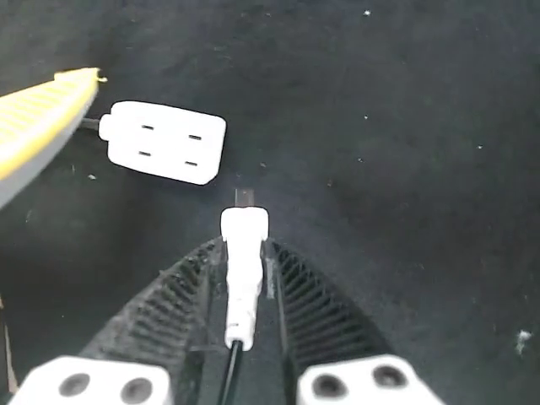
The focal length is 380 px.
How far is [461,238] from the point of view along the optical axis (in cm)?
19.8

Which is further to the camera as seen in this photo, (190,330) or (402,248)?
(402,248)

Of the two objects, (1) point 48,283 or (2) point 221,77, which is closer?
(2) point 221,77

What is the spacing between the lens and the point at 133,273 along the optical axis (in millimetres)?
209

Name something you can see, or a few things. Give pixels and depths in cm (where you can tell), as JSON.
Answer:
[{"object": "two-prong plug", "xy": [245, 232]}, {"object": "outlet socket", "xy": [162, 142], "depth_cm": 16.9}]

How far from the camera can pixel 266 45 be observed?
0.177m

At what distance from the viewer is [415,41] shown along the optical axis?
17.5 cm

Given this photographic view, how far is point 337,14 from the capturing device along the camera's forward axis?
0.173m

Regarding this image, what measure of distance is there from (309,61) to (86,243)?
148mm

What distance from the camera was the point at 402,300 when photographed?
0.208 m

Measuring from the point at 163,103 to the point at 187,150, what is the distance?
0.110 ft

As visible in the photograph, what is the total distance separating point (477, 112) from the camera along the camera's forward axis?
0.599ft

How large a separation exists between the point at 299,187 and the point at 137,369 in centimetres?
13.2

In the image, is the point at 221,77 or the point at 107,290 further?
the point at 107,290

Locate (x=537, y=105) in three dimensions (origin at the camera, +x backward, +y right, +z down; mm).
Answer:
(-181, 128, -43)

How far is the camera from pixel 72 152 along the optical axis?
7.59 inches

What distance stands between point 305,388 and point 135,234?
0.152 m

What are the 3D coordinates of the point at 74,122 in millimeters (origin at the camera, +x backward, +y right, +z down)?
(-128, -63, -25)
